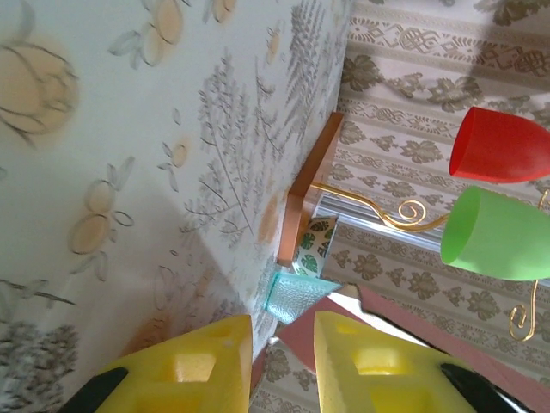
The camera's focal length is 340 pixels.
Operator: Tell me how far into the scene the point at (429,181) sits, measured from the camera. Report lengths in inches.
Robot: Close to 25.7 inches.
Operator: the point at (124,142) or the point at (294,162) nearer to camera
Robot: The point at (124,142) is closer.
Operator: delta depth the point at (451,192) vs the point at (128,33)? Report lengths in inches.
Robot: 22.8 inches farther.
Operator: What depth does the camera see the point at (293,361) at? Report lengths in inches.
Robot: Estimated at 28.5 inches.
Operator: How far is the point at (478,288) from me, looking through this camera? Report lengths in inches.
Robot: That's 30.6 inches.
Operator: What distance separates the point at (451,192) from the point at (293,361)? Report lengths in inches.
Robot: Approximately 19.0 inches.
